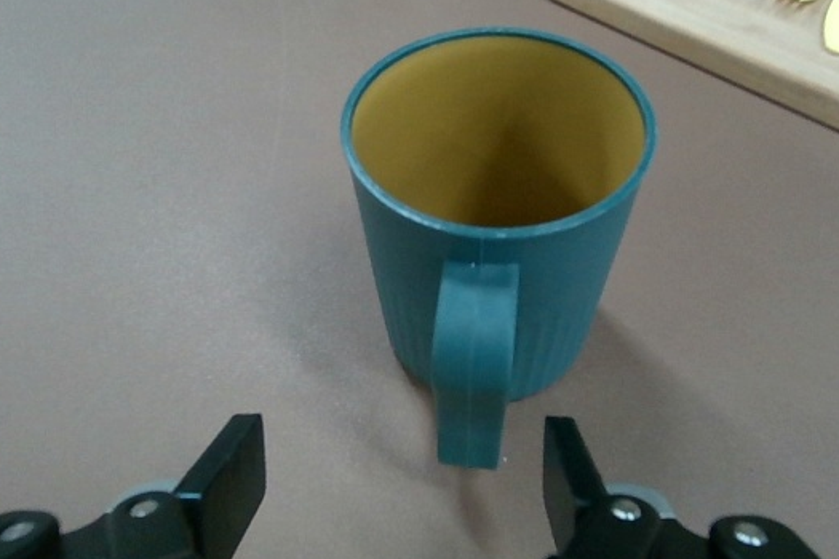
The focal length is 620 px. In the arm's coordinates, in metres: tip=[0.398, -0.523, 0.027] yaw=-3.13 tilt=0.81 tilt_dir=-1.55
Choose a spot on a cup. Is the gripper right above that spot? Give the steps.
Cup: pixel (497, 142)
Going straight down, the gripper lands at: (411, 507)
Gap right in the picture ≈ 0.032 m
Gap up in the picture ≈ 0.106 m
Picture right, in the arm's axes = (cos(yaw), sin(yaw)) = (cos(-3.13), sin(-3.13)) = (-1.000, -0.012)
Picture up, in the arm's axes = (-sin(yaw), cos(yaw)) = (0.012, -1.000)
Move = gap right × picture right + gap up × picture up = 0.032 × (-1.000, -0.012) + 0.106 × (0.012, -1.000) = (-0.031, -0.106) m
New position = tip + move = (0.398, -0.523) + (-0.031, -0.106) = (0.367, -0.629) m
Length of the move = √((-0.031)² + (-0.106)²) = 0.110 m
Lined up (within 0.02 m)? 0.110 ≥ 0.02, so no
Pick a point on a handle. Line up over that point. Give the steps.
Handle: pixel (477, 305)
Going straight down, the gripper lands at: (411, 507)
Gap right in the picture ≈ 0.020 m
Gap up in the picture ≈ 0.017 m
Picture right, in the arm's axes = (cos(yaw), sin(yaw)) = (cos(-3.13), sin(-3.13)) = (-1.000, -0.012)
Picture up, in the arm's axes = (-sin(yaw), cos(yaw)) = (0.012, -1.000)
Move = gap right × picture right + gap up × picture up = 0.020 × (-1.000, -0.012) + 0.017 × (0.012, -1.000) = (-0.020, -0.017) m
New position = tip + move = (0.398, -0.523) + (-0.020, -0.017) = (0.378, -0.540) m
Length of the move = √((-0.020)² + (-0.017)²) = 0.026 m
Lined up already (within 0.02 m)? 0.026 ≥ 0.02, so no
